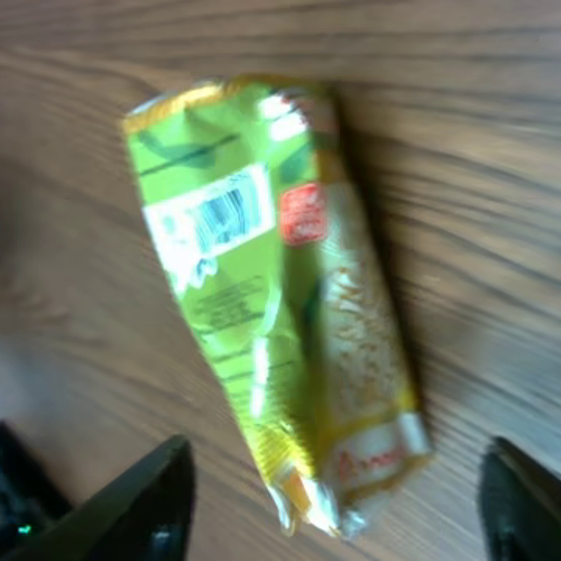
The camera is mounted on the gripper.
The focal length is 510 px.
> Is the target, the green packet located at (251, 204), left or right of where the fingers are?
left
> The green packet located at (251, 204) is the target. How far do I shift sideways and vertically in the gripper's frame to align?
left 2.3 centimeters, up 3.2 centimeters
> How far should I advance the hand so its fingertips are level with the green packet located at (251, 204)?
6.0 centimeters
